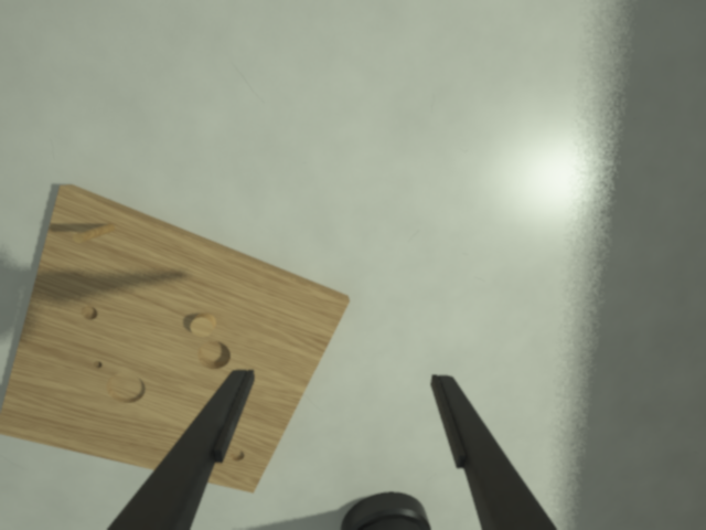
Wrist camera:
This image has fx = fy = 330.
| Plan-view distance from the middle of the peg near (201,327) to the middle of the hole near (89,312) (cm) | 7.6 |
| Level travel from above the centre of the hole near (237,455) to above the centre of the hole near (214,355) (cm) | 9.7 |
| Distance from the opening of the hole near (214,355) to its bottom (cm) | 0.9 |
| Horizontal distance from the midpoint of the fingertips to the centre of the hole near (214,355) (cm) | 10.8 |
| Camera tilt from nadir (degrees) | 18 |
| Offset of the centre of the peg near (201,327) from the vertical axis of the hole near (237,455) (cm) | 12.4 |
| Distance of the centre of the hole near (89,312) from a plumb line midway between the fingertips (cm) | 16.6 |
